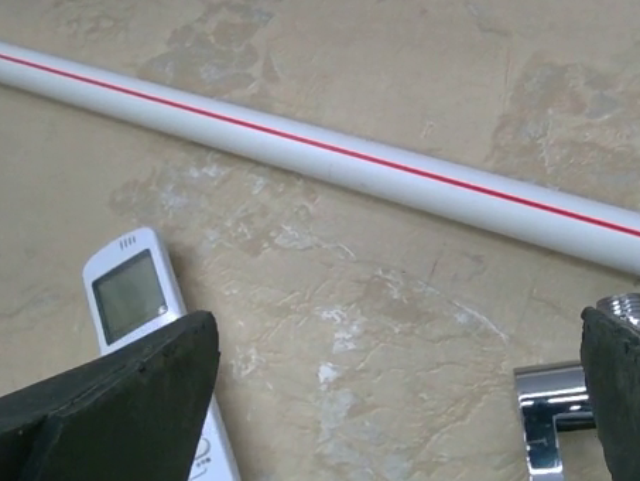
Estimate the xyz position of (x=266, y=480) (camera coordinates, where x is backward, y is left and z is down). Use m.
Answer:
(-0.285, 0.023, 0.108)

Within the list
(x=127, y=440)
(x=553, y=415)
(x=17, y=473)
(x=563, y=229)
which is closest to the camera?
(x=17, y=473)

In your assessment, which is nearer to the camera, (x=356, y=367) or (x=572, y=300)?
(x=572, y=300)

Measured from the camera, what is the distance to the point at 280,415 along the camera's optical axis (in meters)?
0.292

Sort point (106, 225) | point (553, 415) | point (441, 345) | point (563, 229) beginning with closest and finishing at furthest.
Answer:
point (553, 415)
point (563, 229)
point (441, 345)
point (106, 225)

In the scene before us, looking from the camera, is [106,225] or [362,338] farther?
[106,225]

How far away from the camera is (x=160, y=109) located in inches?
13.37

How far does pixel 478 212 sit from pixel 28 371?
0.252 metres

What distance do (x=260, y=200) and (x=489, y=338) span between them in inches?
5.46

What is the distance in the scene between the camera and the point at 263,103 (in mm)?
347

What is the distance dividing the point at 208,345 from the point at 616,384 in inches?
3.43

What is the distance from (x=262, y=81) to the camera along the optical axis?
0.352 m

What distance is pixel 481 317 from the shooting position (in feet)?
0.882

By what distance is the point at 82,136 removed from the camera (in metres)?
0.388

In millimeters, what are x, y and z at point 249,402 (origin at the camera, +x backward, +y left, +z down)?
(-299, 32, 76)

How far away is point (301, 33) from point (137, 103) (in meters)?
0.098

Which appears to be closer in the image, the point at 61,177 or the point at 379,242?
the point at 379,242

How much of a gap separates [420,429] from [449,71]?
177 millimetres

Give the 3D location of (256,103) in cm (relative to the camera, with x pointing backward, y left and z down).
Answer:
(-34.9, 3.5, -7.6)

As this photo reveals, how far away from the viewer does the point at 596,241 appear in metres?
0.237

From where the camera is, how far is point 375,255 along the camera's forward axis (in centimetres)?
29.6

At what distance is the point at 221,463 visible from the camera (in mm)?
274

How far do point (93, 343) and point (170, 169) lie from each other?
0.101m
